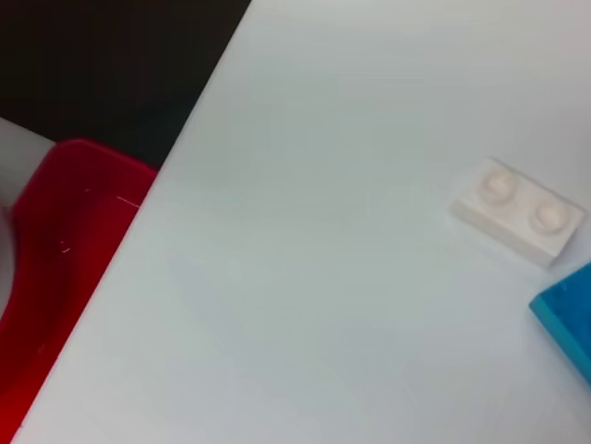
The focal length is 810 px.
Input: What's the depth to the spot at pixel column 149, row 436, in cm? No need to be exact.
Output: approx. 22 centimeters
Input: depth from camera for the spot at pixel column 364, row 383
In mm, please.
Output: approx. 219 millimeters
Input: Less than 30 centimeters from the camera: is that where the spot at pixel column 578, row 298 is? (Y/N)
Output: Y
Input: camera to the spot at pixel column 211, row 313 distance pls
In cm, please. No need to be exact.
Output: approx. 23 centimeters
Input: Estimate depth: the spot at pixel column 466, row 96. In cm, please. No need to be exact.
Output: approx. 25 centimeters
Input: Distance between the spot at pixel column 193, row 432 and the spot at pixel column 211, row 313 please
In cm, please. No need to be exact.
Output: approx. 3 centimeters
